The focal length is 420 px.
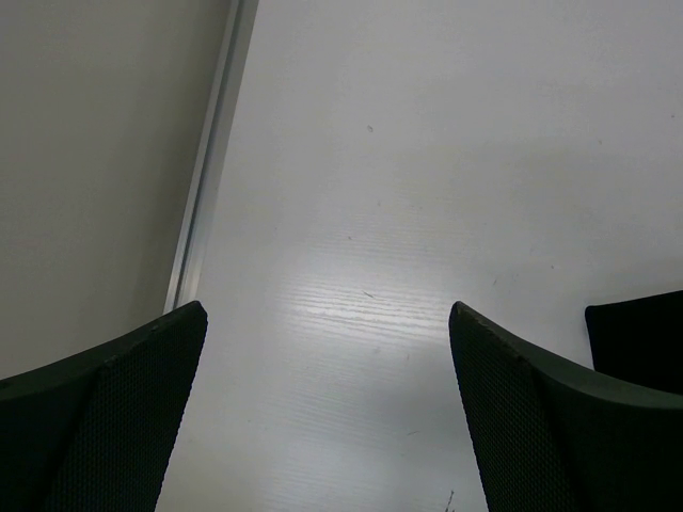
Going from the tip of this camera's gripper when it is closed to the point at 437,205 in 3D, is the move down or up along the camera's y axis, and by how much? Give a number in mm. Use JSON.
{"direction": "up", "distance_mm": 68}

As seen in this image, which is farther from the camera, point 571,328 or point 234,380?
point 234,380

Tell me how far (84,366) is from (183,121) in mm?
434

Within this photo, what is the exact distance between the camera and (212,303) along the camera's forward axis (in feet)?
1.38

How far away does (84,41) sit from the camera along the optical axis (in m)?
0.35

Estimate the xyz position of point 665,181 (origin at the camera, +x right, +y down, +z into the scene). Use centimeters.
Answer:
(28.4, -6.9, 36.4)

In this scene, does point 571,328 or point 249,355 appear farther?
point 249,355

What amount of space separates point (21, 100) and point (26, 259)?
0.401 feet

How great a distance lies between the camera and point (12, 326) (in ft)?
1.05

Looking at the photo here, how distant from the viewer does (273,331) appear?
1.322 ft

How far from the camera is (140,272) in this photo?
433 mm

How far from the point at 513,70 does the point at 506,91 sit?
0.90 inches

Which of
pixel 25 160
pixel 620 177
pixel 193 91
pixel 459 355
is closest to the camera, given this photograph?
pixel 459 355

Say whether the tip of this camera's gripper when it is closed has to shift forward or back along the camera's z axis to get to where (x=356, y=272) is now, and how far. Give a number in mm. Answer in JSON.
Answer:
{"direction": "forward", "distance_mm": 250}

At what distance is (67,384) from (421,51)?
0.45 metres

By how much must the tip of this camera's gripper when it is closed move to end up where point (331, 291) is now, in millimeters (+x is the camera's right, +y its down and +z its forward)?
(-4, 14, 251)

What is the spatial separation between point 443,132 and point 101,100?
31.7cm

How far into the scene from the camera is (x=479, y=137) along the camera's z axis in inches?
15.88

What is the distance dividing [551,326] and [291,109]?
33.2cm

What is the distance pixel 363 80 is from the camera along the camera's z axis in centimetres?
43.9

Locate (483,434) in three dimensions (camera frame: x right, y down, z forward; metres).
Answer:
(0.038, 0.046, 0.110)

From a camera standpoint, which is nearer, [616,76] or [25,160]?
[25,160]

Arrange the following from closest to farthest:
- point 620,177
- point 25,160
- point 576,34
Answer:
point 25,160, point 620,177, point 576,34

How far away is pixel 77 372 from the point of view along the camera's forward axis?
83mm

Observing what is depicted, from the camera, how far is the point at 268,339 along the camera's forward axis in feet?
1.32

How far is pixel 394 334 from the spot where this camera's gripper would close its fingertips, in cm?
24.3

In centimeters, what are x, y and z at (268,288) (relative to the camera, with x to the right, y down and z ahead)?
(-7.2, 2.8, 41.3)
